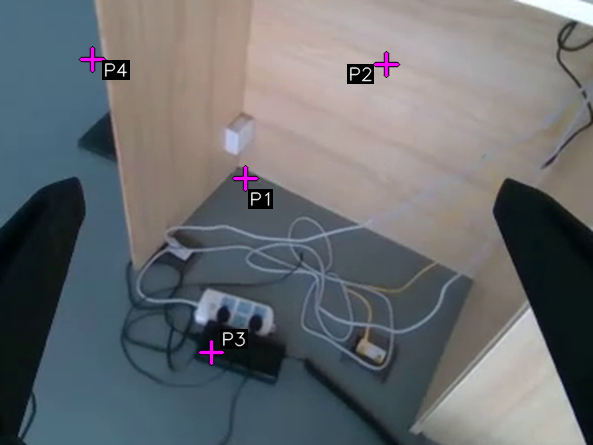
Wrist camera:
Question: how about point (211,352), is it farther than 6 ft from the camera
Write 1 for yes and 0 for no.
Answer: 0

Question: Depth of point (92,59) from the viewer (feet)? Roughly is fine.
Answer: 6 ft

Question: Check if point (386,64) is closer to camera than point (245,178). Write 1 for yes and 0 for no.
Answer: 1

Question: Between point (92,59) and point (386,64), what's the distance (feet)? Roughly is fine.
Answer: 4 ft

